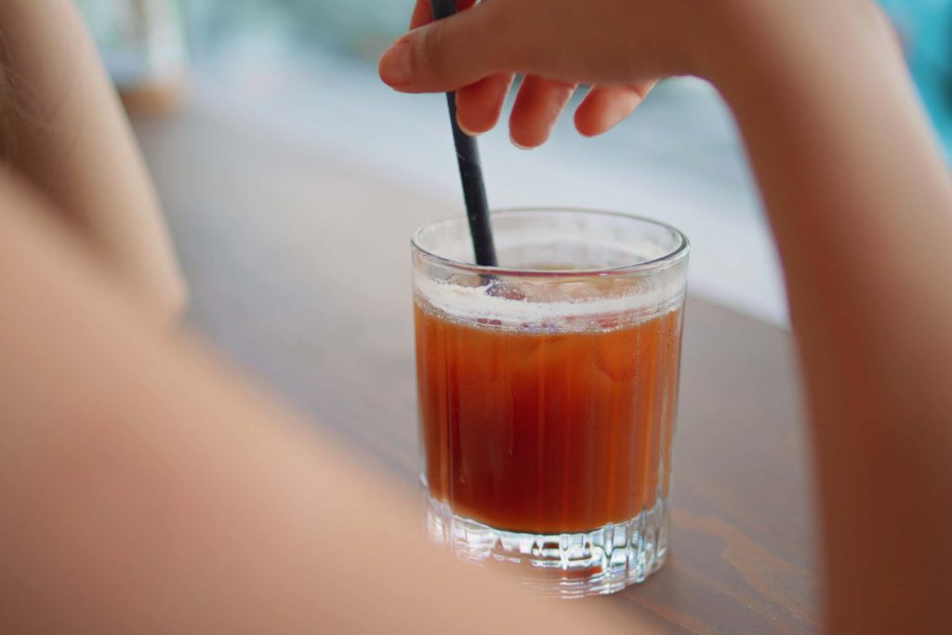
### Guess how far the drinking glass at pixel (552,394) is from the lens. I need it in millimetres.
About 403 mm.

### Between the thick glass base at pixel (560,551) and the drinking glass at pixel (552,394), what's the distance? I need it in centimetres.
About 4.8 cm.

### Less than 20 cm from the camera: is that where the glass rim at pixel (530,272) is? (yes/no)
No.

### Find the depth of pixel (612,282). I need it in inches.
About 15.6 in.

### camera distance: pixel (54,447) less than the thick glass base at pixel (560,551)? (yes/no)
Yes.

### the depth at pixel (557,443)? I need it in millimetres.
About 406 mm.

